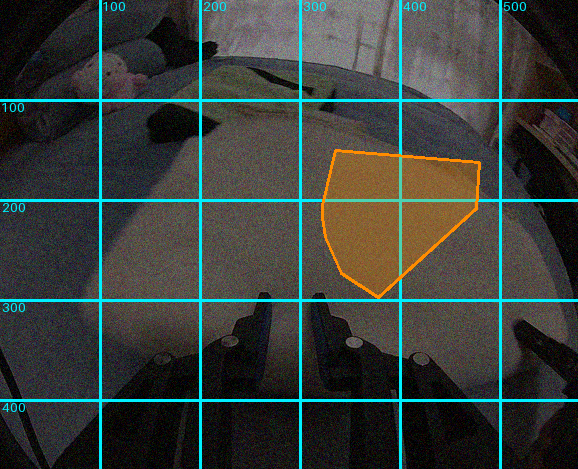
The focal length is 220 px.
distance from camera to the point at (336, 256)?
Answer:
~13.7 cm.
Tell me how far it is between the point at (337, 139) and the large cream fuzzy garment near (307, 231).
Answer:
~14.5 cm.
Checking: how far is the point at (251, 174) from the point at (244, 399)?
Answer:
~16.2 cm.
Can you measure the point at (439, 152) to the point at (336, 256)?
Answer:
~43.4 cm.
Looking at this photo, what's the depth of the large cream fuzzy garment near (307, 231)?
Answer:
~14.7 cm.
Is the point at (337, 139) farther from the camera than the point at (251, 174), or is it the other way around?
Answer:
The point at (337, 139).
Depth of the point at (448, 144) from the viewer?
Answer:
~41.8 cm.
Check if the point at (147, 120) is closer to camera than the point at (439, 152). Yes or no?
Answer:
Yes.
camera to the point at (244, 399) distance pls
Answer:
~9.2 cm.
